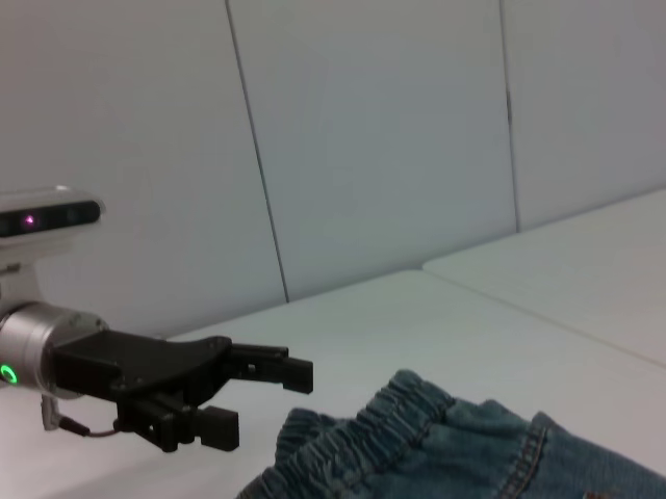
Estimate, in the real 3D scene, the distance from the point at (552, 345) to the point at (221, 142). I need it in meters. approximately 0.450 m
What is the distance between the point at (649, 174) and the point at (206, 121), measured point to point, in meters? approximately 0.738 m
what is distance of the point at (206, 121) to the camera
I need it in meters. approximately 0.768 m
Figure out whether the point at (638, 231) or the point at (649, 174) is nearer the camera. the point at (638, 231)
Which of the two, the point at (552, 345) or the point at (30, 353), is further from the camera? the point at (552, 345)
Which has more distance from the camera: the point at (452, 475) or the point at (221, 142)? the point at (221, 142)
